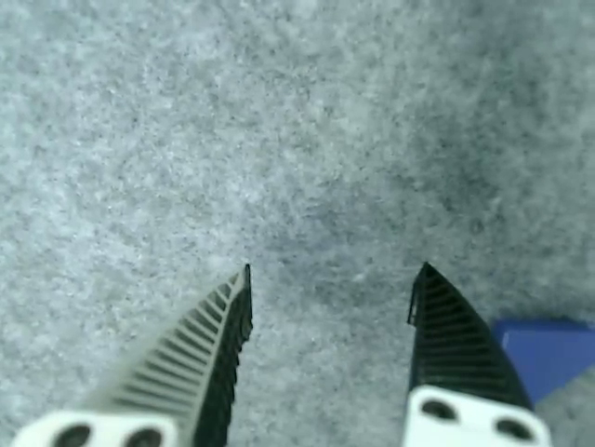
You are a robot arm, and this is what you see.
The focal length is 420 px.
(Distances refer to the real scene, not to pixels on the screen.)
Q: Measure the straight-line distance from the spot at (x=12, y=403) to the spot at (x=84, y=388). Reply in plain English.
A: Straight-line distance, the spot at (x=12, y=403) to the spot at (x=84, y=388): 28 mm.
Q: camera to the spot at (x=536, y=158) distance pls
Use a full sentence.
A: As far as I can tell, the spot at (x=536, y=158) is 130 mm from the camera.
Q: From where this photo was taken, how far away is the spot at (x=394, y=289)? Use a full sentence.
A: Measured from the camera, the spot at (x=394, y=289) is 144 mm away.
Q: How much distance separates the camera from the spot at (x=54, y=387)? Use a full sentence.
A: The spot at (x=54, y=387) has a depth from the camera of 149 mm.
